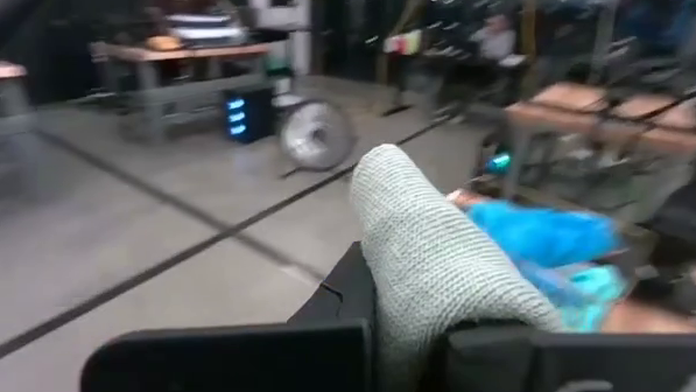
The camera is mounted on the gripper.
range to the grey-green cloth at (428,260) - 0.07 m.
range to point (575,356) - 0.04 m.
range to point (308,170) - 3.18 m.
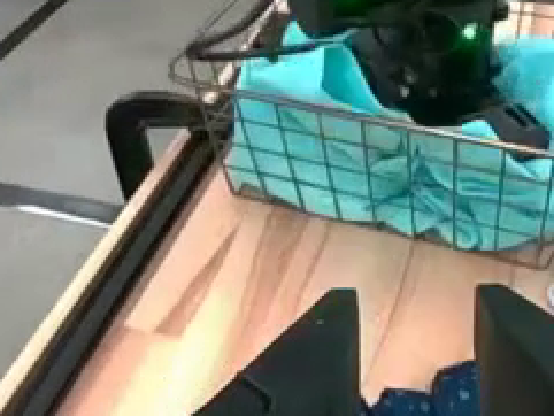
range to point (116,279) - 0.51 m.
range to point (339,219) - 0.55 m.
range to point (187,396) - 0.46 m.
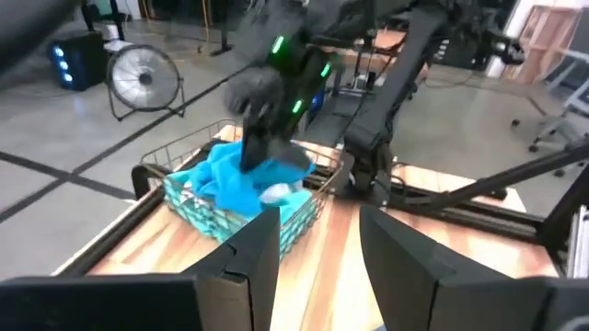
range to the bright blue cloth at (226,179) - 0.47 m.
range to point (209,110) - 2.93 m.
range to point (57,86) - 3.07 m.
